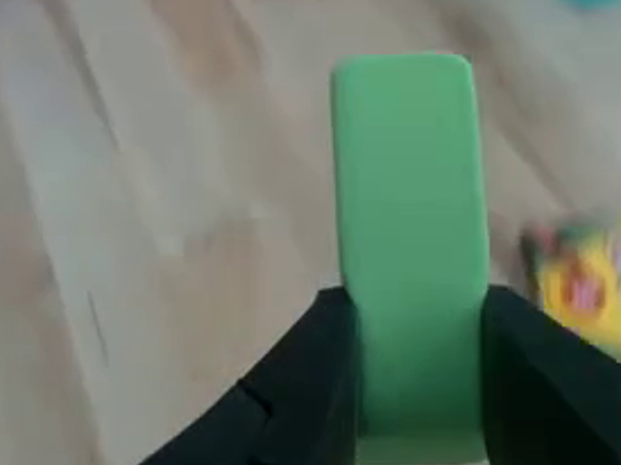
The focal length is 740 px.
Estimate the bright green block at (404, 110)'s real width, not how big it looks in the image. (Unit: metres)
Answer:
0.020 metres
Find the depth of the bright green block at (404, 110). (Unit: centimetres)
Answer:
10.7 centimetres
